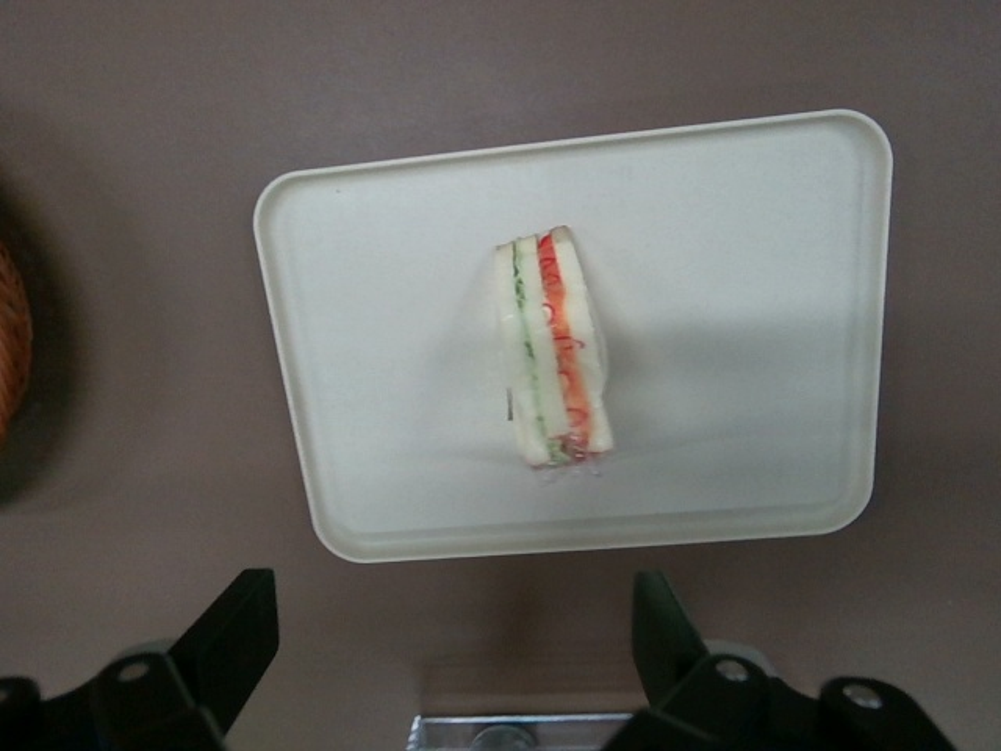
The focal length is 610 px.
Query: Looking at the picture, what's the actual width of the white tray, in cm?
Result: I'd say 26.7 centimeters.
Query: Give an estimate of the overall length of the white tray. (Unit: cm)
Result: 38.4 centimeters or so.
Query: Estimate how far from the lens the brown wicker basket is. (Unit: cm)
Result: Estimated at 36.7 centimeters.
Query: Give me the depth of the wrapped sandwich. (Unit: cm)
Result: Maybe 32.6 centimeters.
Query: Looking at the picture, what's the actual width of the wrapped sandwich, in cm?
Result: About 5.2 centimeters, judging by the image.
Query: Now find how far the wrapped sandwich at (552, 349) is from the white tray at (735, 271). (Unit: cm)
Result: About 13.5 centimeters apart.
